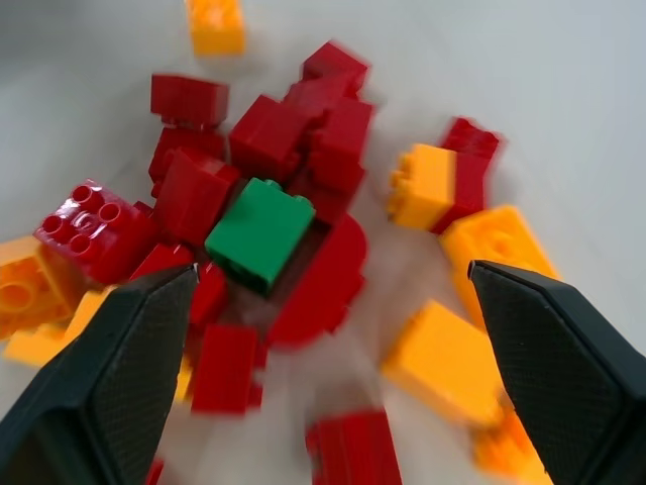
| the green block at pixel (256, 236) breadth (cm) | 3 |
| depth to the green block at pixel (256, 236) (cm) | 15 |
